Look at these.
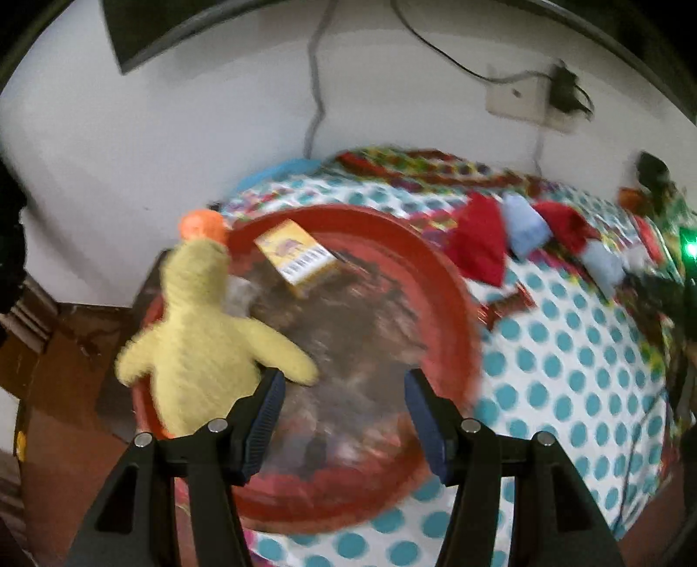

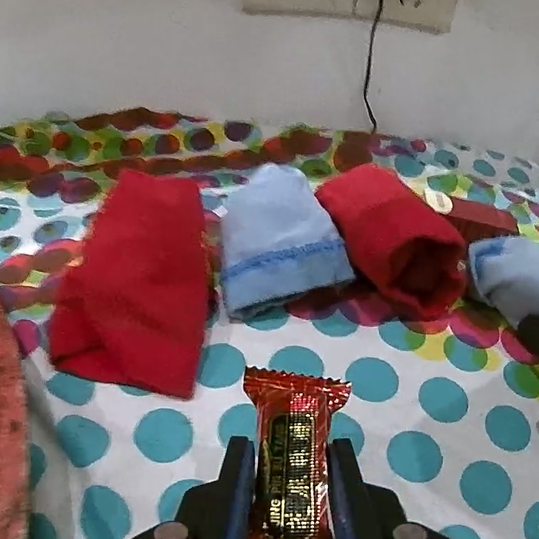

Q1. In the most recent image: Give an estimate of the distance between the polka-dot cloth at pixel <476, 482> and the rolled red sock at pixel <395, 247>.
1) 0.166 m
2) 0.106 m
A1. 2

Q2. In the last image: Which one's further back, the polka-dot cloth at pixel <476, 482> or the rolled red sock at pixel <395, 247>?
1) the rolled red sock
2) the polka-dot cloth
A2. 1

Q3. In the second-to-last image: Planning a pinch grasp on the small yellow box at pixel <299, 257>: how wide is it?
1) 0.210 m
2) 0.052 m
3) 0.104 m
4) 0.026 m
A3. 2

